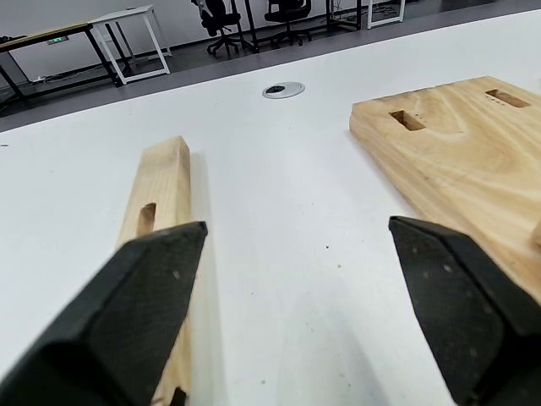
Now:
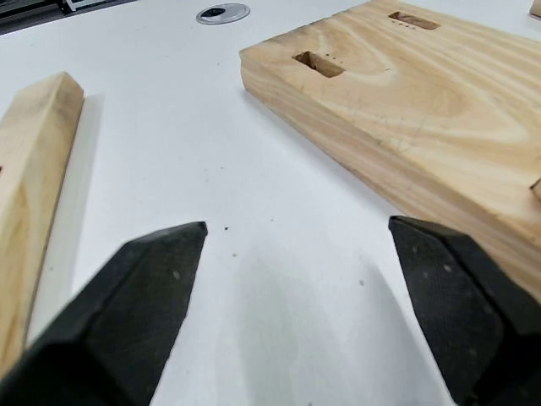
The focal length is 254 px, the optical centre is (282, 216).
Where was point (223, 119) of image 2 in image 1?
[303, 167]
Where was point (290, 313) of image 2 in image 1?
[397, 310]
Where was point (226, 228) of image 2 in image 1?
[327, 247]
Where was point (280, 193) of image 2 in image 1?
[364, 220]
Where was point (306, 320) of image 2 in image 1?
[412, 316]
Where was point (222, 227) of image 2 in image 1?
[324, 247]
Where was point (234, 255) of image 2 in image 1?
[338, 267]
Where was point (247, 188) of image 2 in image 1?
[335, 217]
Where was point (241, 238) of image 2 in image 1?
[340, 255]
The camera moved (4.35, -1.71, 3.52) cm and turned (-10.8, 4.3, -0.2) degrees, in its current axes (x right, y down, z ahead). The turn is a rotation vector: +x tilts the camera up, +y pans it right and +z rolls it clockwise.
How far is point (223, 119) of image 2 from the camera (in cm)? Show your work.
Match in image 1: (303, 167)
Lens distortion: small
Corrected for the turn = (303, 167) rotated by (10.8, -4.3, 0.2) degrees = (285, 115)
Disparity in x = 285 - 223 = 62 px
Pixels from centre = 285 - 282 = 3 px
Depth = (focal length · move right - pixels from centre · move ahead) / disparity = (254 · 4.35 - 3 · 3.52) / 62 = (1104.9 - 10.56) / 62 = 1094.34 / 62 = 17.7 cm
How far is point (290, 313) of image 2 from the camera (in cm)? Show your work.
Match in image 1: (397, 310)
Lens distortion: small
Corrected for the turn = (397, 310) rotated by (10.8, -4.3, 0.2) degrees = (370, 257)
Disparity in x = 370 - 290 = 80 px
Pixels from centre = 370 - 282 = 88 px
Depth = (focal length · move right - pixels from centre · move ahead) / disparity = (254 · 4.35 - 88 · 3.52) / 80 = (1104.9 - 309.76) / 80 = 795.14 / 80 = 9.9 cm
